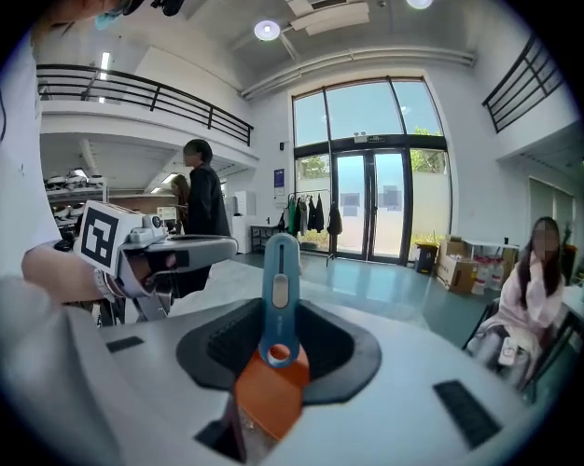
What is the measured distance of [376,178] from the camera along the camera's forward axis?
8.587 feet

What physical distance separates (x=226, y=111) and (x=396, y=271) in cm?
522.0

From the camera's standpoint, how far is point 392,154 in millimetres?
2371

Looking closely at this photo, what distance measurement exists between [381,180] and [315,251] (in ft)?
7.16

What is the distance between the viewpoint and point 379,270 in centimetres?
245.9

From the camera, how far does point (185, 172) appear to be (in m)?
3.67

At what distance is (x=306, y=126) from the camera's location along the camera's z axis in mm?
3047

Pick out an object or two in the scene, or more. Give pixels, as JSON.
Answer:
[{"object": "utility knife", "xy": [281, 280]}]

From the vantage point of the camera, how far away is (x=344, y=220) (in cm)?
307.3

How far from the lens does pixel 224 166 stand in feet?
12.82

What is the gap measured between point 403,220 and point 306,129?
3.07 meters

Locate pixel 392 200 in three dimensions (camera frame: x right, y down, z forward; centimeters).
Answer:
(206.5, -66.0, 254.5)

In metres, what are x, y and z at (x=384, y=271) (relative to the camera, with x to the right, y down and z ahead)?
(1.784, 0.736, 2.400)

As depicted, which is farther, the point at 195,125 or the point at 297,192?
the point at 297,192

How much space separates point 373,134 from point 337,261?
9.428ft

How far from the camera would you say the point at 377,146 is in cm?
242.3

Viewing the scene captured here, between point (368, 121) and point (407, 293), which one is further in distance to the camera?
point (368, 121)

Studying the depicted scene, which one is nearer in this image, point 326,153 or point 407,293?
point 407,293
